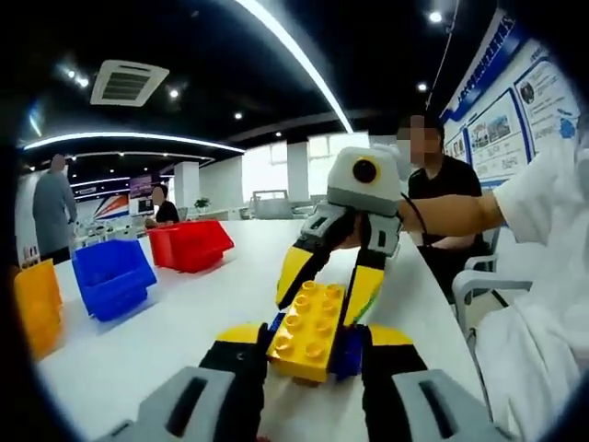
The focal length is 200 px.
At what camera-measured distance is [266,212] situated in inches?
90.36

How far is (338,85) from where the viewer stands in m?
2.39

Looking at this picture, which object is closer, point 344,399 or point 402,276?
point 344,399

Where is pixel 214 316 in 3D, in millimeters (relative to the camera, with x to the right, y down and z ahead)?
(-98, 84, 175)

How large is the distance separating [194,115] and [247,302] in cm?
401.4

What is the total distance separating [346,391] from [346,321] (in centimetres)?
4.8

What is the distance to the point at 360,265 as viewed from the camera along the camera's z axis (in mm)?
150

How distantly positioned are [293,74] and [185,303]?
3.11m

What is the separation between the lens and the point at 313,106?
10.473ft

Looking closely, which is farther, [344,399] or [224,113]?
[224,113]

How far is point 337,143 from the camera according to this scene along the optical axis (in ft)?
13.85

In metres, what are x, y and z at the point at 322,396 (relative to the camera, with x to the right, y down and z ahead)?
(0.009, 0.098, 0.089)

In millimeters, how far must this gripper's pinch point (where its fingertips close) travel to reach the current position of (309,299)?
10

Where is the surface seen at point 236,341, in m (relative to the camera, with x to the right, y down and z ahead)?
(-0.036, 0.052, 0.082)

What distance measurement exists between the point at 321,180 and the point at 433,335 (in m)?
4.51

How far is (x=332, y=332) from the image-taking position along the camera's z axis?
9.7 cm

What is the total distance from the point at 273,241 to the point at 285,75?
2.87 metres

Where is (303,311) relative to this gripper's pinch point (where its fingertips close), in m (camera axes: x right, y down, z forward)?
(0.000, -0.004, -0.012)

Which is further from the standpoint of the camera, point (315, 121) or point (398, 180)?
point (315, 121)

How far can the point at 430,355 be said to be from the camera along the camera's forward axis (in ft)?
0.35

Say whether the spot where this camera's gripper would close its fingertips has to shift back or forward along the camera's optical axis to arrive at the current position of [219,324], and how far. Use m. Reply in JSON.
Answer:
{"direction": "forward", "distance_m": 0.037}

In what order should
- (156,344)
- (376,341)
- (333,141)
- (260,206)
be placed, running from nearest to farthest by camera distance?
(376,341), (156,344), (260,206), (333,141)

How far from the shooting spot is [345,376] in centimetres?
9.7

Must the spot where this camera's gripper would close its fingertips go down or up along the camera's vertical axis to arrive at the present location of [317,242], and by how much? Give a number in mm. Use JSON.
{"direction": "up", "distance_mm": 44}

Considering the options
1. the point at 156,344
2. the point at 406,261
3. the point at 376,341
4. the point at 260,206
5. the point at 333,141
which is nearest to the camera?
the point at 376,341

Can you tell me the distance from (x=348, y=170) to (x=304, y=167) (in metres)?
4.61

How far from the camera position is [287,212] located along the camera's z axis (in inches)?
90.25
